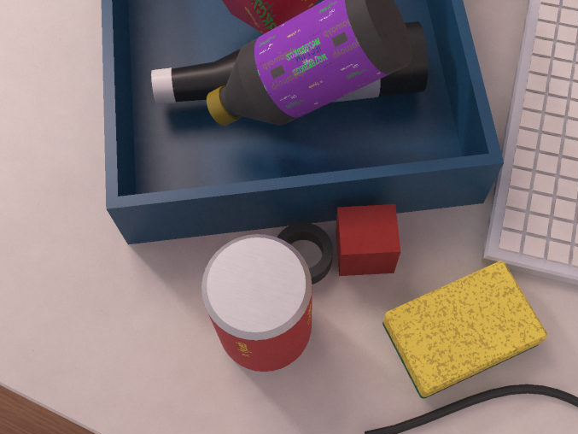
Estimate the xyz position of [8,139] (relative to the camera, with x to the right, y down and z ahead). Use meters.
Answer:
(-0.252, -0.069, 0.686)

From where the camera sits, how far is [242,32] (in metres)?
0.721

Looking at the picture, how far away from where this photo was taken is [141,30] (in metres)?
0.725

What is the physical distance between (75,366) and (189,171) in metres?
0.188

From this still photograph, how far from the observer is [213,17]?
2.390ft

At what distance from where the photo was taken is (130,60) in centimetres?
71.0

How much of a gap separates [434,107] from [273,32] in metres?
0.182

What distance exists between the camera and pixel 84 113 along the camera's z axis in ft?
2.280

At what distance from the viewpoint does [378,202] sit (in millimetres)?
623

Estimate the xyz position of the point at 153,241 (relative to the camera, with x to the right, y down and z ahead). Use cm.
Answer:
(-11.4, 2.0, 64.4)

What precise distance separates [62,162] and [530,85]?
0.414 meters

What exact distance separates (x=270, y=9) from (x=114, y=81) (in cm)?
13.9

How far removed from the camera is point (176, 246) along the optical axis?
643mm

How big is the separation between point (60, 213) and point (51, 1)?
22.7 centimetres

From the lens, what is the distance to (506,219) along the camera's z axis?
0.626m

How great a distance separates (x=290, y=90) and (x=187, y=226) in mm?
143

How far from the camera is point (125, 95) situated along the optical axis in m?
0.661

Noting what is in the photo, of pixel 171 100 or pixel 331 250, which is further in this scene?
pixel 171 100

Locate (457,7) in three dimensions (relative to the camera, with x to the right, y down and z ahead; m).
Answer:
(0.138, -0.173, 0.638)
